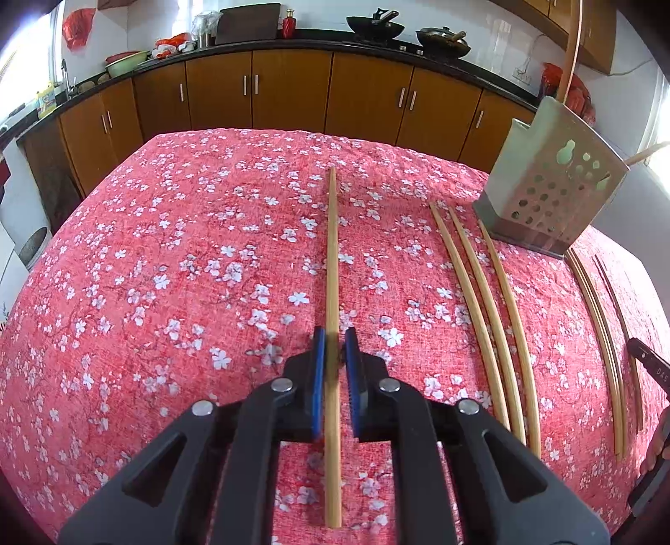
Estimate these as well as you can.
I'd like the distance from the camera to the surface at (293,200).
Roughly 20.4 centimeters
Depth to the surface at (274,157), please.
Roughly 24.7 centimeters
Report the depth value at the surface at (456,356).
Roughly 13.3 centimeters
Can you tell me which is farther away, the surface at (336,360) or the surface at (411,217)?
The surface at (411,217)
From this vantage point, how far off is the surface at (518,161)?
Roughly 16.0 centimeters
